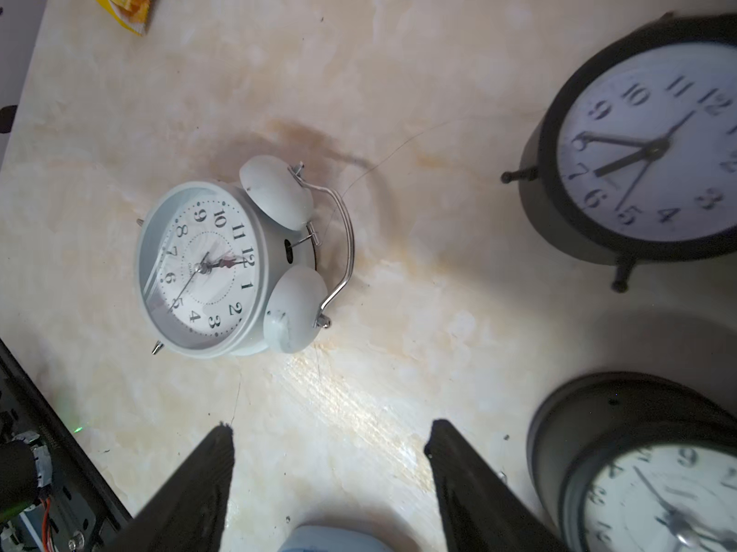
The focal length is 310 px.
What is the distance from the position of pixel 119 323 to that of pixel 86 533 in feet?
0.607

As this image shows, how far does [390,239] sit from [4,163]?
49.6 cm

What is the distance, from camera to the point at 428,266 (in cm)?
19.7

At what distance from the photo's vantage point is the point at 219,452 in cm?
8.2

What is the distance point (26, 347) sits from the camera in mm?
312

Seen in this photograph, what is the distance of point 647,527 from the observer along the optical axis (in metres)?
0.140

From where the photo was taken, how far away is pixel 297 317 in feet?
0.563

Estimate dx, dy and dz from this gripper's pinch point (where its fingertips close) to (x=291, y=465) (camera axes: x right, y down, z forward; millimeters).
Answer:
(-45, 80, 126)

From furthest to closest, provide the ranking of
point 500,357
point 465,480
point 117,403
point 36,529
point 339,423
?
point 36,529, point 117,403, point 339,423, point 500,357, point 465,480

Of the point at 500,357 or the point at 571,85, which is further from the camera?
the point at 500,357

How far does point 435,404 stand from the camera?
0.196 metres

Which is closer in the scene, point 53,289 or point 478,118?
point 478,118

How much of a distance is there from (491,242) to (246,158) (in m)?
0.184

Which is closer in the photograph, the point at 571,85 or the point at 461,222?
the point at 571,85

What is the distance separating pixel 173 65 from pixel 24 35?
28.6 cm

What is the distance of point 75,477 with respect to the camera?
27.7 centimetres

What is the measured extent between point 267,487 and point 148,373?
0.142 meters

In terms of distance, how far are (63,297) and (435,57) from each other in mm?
408

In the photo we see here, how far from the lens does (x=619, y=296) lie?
0.173 metres

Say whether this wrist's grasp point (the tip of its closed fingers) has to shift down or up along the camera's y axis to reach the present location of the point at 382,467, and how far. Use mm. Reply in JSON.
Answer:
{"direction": "down", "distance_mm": 67}

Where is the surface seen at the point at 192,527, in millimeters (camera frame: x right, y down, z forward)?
(-41, 54, 69)

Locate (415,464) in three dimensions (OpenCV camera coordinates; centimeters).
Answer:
(2.7, 10.8, 20.0)

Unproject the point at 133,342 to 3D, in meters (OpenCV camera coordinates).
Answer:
(-0.218, 0.057, 0.264)

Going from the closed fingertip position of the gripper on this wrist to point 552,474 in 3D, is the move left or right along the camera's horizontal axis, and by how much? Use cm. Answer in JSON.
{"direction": "right", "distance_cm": 9.1}

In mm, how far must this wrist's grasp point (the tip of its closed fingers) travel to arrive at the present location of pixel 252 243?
120

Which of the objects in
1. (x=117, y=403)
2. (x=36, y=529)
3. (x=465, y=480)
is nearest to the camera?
(x=465, y=480)

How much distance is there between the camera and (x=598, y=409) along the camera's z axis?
0.150 m
